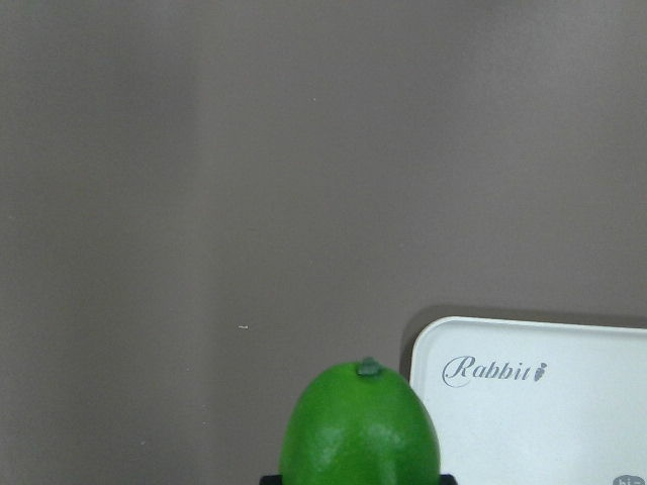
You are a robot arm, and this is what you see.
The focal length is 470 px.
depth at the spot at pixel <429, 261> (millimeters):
387
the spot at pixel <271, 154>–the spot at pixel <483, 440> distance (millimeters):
297
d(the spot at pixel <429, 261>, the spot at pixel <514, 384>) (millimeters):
128
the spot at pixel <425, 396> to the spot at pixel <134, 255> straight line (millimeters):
265
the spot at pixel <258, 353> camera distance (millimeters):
387
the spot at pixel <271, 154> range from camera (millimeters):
375
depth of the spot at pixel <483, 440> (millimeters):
398
